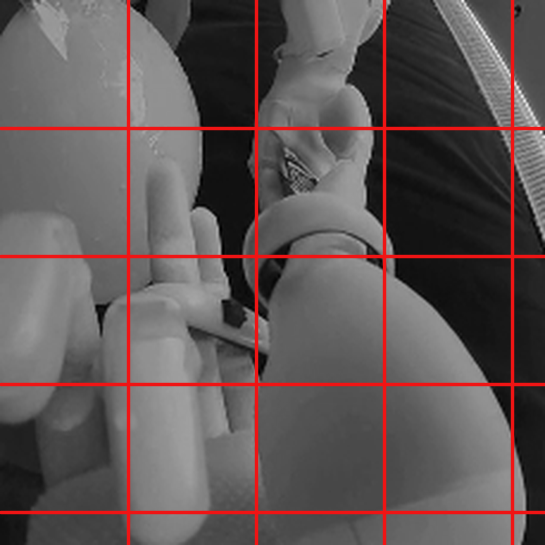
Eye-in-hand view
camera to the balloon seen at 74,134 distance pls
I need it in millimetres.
Approximately 135 mm.

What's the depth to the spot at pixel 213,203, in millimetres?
Approximately 875 mm.

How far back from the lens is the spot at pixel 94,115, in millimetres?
Approximately 138 mm.

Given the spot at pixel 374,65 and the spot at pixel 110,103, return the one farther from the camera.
The spot at pixel 374,65.

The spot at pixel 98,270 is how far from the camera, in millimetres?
Approximately 170 mm.

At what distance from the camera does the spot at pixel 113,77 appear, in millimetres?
Approximately 142 mm.

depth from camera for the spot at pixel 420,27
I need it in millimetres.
Approximately 1757 mm.

